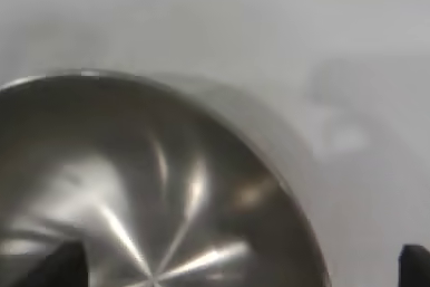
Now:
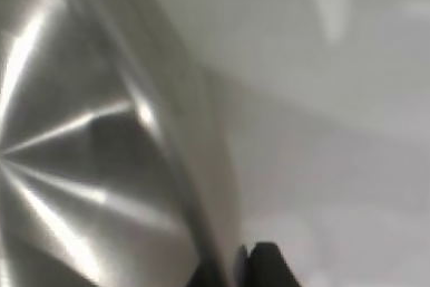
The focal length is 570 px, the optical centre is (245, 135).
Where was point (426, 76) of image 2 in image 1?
[353, 247]
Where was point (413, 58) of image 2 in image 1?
[346, 237]
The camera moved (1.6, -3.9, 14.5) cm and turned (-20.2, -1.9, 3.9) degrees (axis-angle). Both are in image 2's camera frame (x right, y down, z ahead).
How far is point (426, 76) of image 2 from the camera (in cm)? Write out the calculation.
In image 1: (353, 247)
Lens distortion: small
Without the rotation = (353, 247) rotated by (20.2, 1.9, -3.9) degrees = (373, 36)
Parallax in x = 373 − 426 = -53 px
Pixels from centre = 373 − 245 = 128 px
Depth = (focal length × move right − pixels from centre × move ahead) / parallax = (570 × 1.6 − 128 × 14.5) / (-53) = (912 − 1856) / (-53) = -944 / (-53) = 17.8 cm
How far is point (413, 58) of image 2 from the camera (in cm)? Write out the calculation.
In image 1: (346, 237)
Lens distortion: small
Without the rotation = (346, 237) rotated by (20.2, 1.9, -3.9) degrees = (366, 26)
Parallax in x = 366 − 413 = -47 px
Pixels from centre = 366 − 245 = 121 px
Depth = (focal length × move right − pixels from centre × move ahead) / parallax = (570 × 1.6 − 121 × 14.5) / (-47) = (912 − 1754.5) / (-47) = -842.5 / (-47) = 17.9 cm
